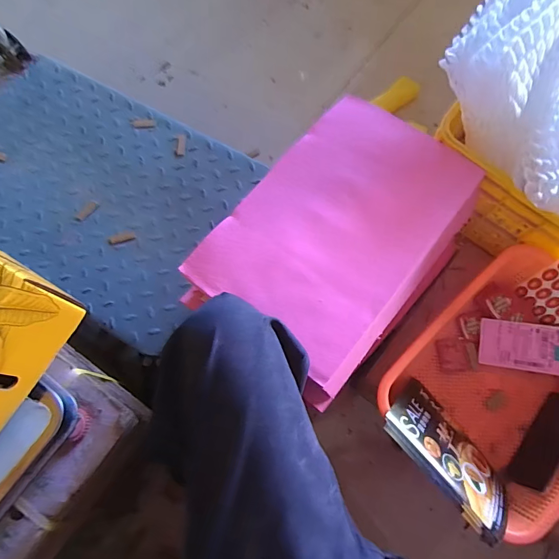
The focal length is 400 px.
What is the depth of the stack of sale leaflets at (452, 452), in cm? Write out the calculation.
Opposite edges: (394, 400), (505, 528)
True size: about 24.7 cm
Size in pixels = sqrt((505 - 394)^2 + (528 - 400)^2) = 169 px
Distance = focal length * true size / size in pixels = 400 * 24.7 / 169 = 58.5 cm
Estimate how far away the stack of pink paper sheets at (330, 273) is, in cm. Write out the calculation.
Opposite edges: (482, 171), (306, 389)
True size: about 40.2 cm
Size in pixels = sqrt((482 - 306)^2 + (389 - 171)^2) = 280 px
Distance = focal length * true size / size in pixels = 400 * 40.2 / 280 = 57.4 cm
